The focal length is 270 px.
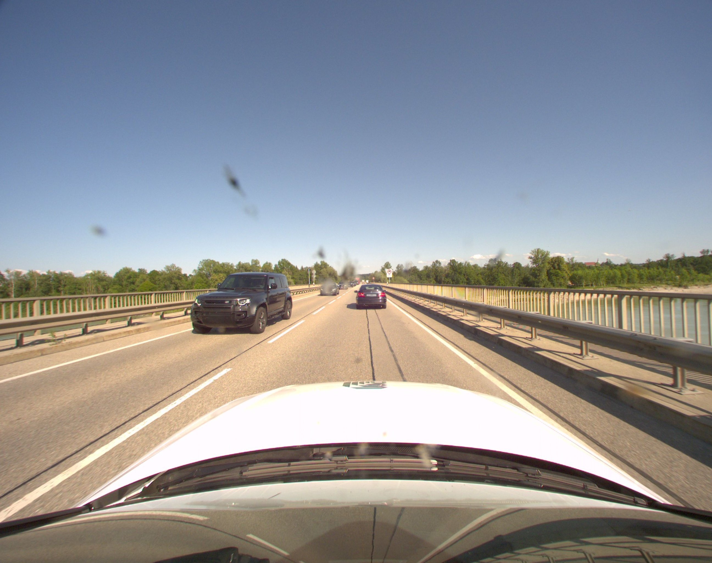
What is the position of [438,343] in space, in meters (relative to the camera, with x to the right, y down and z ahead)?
(1.88, 1.51, 6.47)

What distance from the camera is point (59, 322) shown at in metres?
6.25

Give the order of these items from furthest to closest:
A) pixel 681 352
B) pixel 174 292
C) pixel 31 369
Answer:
pixel 174 292, pixel 31 369, pixel 681 352

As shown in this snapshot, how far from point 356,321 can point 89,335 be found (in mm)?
7725

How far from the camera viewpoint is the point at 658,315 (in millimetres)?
4403

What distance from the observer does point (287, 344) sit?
6619 mm

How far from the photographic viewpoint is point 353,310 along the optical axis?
14.3 metres

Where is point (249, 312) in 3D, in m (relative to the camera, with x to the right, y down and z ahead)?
(-3.31, 0.95, 7.89)

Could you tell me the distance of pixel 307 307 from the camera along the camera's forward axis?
51.5 feet

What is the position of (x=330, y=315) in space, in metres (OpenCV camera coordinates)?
(-1.38, 1.58, 12.14)

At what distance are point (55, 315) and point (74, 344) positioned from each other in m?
2.20

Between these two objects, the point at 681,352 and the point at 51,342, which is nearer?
the point at 681,352

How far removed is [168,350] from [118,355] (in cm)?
87

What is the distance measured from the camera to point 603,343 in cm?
376

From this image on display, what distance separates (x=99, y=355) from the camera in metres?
5.63

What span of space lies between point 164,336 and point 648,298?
36.2 feet

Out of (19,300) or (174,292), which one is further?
(174,292)

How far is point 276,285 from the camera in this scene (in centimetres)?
953

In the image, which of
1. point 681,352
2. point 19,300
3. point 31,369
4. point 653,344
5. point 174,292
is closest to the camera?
point 681,352

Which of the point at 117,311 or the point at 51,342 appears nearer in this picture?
the point at 51,342

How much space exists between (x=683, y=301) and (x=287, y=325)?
9376 mm

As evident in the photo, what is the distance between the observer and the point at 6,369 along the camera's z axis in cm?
473

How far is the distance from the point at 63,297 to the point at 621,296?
13621mm
